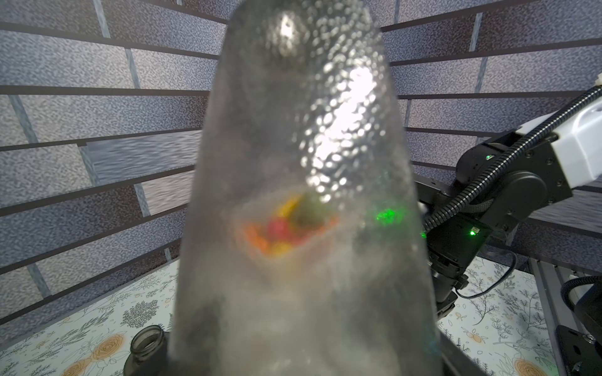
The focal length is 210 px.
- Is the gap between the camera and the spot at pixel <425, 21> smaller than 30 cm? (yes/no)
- No.
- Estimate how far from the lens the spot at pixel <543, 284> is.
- About 45.7 cm.
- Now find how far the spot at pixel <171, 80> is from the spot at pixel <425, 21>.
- About 64.5 cm.
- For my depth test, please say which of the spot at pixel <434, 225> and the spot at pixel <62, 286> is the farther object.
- The spot at pixel <62, 286>.
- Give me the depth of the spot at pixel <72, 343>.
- About 35.4 cm.
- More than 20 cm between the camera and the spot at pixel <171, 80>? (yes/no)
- Yes.
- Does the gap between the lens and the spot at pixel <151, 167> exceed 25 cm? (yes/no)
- Yes.
